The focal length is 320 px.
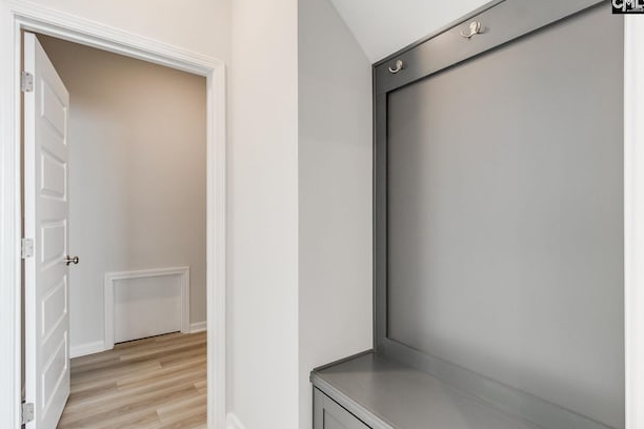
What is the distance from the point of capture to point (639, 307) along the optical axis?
1.90 feet

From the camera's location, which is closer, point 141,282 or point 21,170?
point 21,170

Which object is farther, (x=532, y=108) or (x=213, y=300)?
(x=213, y=300)

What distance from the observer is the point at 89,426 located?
6.14 feet

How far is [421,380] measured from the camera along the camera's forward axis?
1273 mm

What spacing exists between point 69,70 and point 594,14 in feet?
12.0

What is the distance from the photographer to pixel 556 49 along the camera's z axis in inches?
38.2

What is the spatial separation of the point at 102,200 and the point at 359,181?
9.00 ft

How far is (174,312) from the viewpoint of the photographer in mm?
3445

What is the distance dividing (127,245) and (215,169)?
193cm

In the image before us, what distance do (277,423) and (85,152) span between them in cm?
291

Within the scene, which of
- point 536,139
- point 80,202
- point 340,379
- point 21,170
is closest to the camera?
point 536,139

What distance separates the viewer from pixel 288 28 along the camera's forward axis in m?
1.35

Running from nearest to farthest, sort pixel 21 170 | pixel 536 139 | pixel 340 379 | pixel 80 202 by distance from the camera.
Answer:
1. pixel 536 139
2. pixel 340 379
3. pixel 21 170
4. pixel 80 202

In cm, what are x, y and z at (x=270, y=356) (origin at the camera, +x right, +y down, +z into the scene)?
(-24, 67, 150)

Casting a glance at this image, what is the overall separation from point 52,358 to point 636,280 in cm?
251

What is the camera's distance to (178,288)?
11.4 ft

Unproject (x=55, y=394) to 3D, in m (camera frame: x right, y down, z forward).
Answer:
(-1.55, 1.05, 1.83)

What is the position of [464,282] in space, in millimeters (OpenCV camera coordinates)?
(534, 255, 1215)

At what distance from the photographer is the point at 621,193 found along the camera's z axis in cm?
85

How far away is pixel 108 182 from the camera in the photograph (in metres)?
3.07

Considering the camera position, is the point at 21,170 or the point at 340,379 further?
the point at 21,170

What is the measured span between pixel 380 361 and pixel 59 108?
7.68ft
